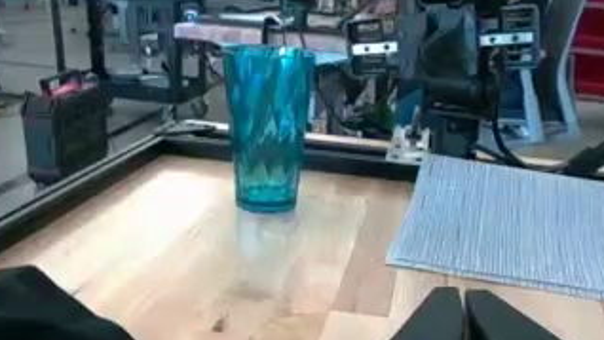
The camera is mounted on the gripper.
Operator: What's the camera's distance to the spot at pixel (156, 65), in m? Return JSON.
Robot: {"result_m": 4.861}
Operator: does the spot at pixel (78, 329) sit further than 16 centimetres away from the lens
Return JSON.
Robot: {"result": true}
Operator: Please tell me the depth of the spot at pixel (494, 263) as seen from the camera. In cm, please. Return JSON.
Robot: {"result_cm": 54.1}
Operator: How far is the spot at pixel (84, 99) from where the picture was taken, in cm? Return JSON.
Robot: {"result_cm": 364.0}
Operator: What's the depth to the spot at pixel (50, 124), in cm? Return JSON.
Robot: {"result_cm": 344.4}
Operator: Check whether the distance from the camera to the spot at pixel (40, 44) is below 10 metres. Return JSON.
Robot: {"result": true}
